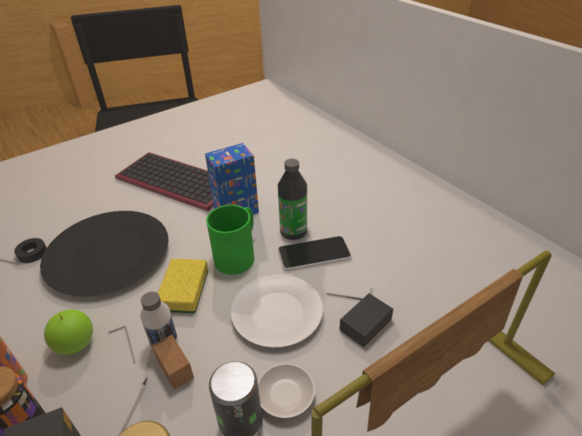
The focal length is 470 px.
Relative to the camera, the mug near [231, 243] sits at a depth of 895 millimeters.
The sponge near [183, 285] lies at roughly 888 millimeters from the camera.
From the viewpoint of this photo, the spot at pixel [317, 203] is 1125 millimeters away.
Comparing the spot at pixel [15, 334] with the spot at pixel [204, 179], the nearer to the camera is the spot at pixel [15, 334].
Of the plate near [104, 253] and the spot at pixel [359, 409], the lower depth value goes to the spot at pixel [359, 409].
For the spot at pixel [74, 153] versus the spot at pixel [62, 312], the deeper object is the spot at pixel [74, 153].
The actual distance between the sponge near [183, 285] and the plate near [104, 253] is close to 234 millimeters.
